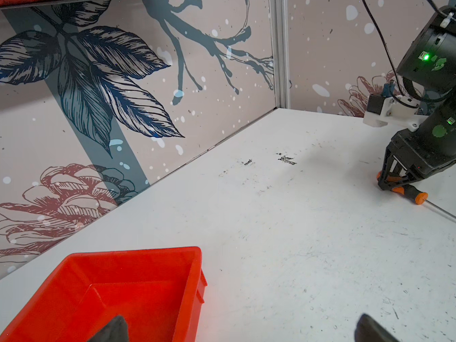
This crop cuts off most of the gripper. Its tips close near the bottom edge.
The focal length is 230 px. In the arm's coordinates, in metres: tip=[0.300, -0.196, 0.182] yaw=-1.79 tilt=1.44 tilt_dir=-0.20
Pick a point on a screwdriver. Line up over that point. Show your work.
Screwdriver: at (408, 191)
Where the gripper would land: below the picture
Gap right in the picture: about 0.261 m
Gap up in the picture: about 0.261 m
Picture right, in the arm's axes = (cos(yaw), sin(yaw)) = (cos(-1.79), sin(-1.79)) = (-0.217, -0.976)
Picture up, in the arm's axes = (-sin(yaw), cos(yaw)) = (0.976, -0.217)
Move = gap right * picture right + gap up * picture up = 0.261 * (-0.217, -0.976) + 0.261 * (0.976, -0.217) = (0.198, -0.311) m
Goal = tip + move = (0.300, -0.196) + (0.198, -0.311) = (0.498, -0.507) m
Length of the move = sqrt(0.198^2 + (-0.311)^2) = 0.369 m
Lined up to begin with (within 0.02 m)? 0.369 >= 0.02, so no
